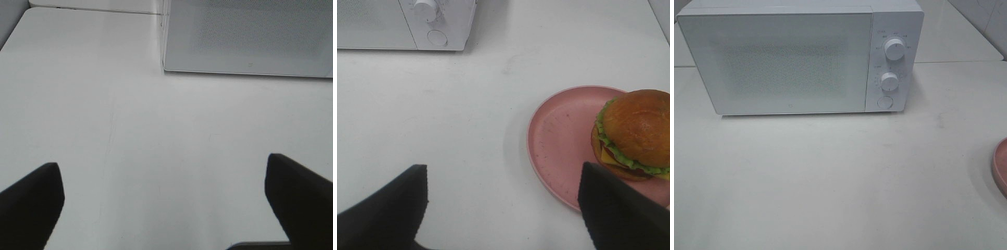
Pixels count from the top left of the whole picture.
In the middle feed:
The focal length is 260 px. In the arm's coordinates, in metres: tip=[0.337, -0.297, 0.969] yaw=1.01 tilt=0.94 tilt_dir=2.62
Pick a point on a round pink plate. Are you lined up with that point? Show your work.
Round pink plate: at (561, 145)
Spot straight below the gripper: (507, 247)
Gap right in the image ≈ 0.081 m
Gap up in the image ≈ 0.135 m
Image right, in the arm's axes = (cos(yaw), sin(yaw)) = (cos(1.01), sin(1.01)) = (0.532, 0.847)
Image up, in the arm's axes = (-sin(yaw), cos(yaw)) = (-0.847, 0.532)
Move = gap right · image right + gap up · image up = 0.081 · (0.532, 0.847) + 0.135 · (-0.847, 0.532) = (-0.071, 0.140) m
New position = tip + move = (0.337, -0.297) + (-0.071, 0.140) = (0.266, -0.157) m
Length of the move = √((-0.071)² + 0.140²) = 0.157 m
Lined up (within 0.02 m)? 0.157 ≥ 0.02, so no
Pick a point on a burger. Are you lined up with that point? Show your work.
Burger: at (632, 135)
Spot straight below the gripper: (507, 247)
Gap right in the image ≈ 0.144 m
Gap up in the image ≈ 0.105 m
Image right, in the arm's axes = (cos(yaw), sin(yaw)) = (cos(1.01), sin(1.01)) = (0.532, 0.847)
Image up, in the arm's axes = (-sin(yaw), cos(yaw)) = (-0.847, 0.532)
Move = gap right · image right + gap up · image up = 0.144 · (0.532, 0.847) + 0.105 · (-0.847, 0.532) = (-0.012, 0.178) m
New position = tip + move = (0.337, -0.297) + (-0.012, 0.178) = (0.325, -0.119) m
Length of the move = √((-0.012)² + 0.178²) = 0.178 m
Lined up (within 0.02 m)? 0.178 ≥ 0.02, so no
